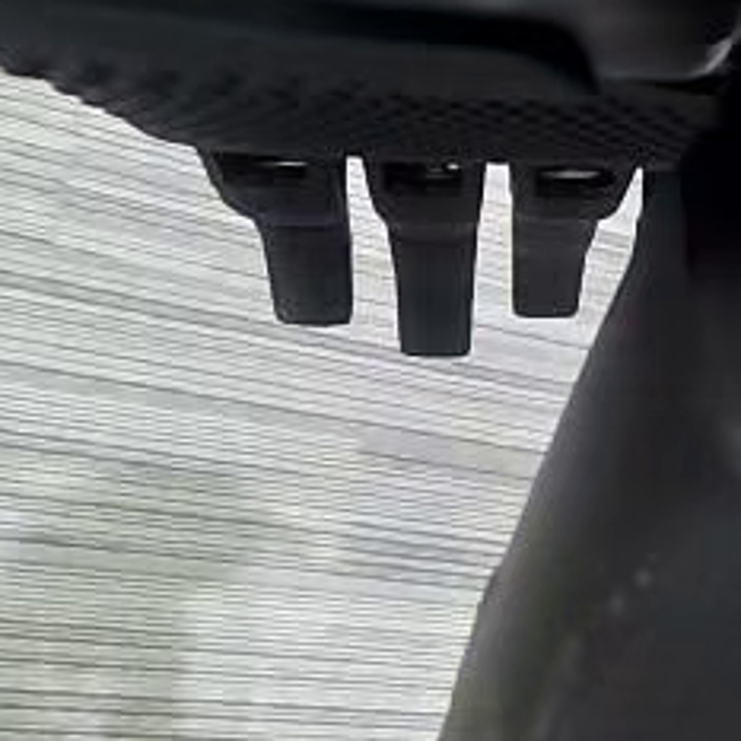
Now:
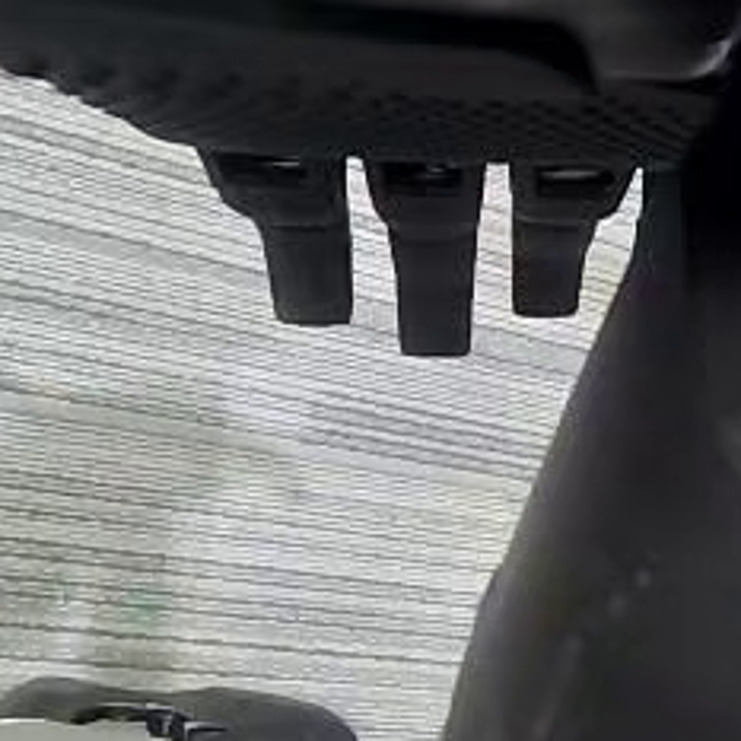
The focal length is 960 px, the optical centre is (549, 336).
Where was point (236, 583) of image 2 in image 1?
[277, 723]
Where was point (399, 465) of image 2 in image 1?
[432, 592]
